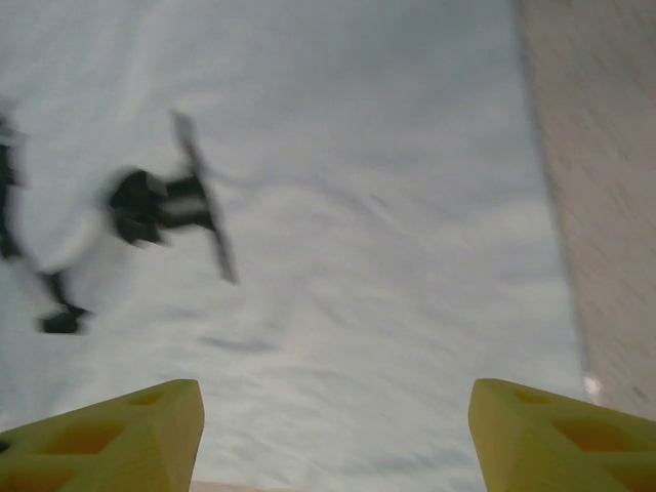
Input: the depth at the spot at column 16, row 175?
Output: about 35.8 cm
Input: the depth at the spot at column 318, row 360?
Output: about 25.9 cm
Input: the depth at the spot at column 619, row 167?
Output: about 17.9 cm
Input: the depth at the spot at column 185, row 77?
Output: about 26.7 cm
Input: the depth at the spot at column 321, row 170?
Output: about 23.8 cm
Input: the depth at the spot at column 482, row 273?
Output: about 21.0 cm
